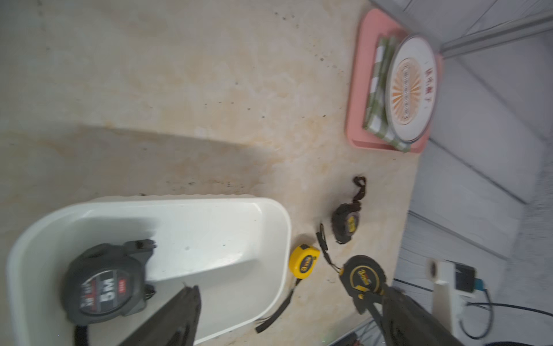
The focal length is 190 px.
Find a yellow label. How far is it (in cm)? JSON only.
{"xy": [352, 224], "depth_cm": 39.0}
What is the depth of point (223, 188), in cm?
27.2
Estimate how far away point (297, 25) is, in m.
0.28
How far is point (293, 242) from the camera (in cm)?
36.4
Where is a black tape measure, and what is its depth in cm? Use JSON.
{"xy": [104, 284], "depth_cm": 18.7}
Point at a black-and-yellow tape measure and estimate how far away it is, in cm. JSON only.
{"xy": [363, 277], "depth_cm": 29.3}
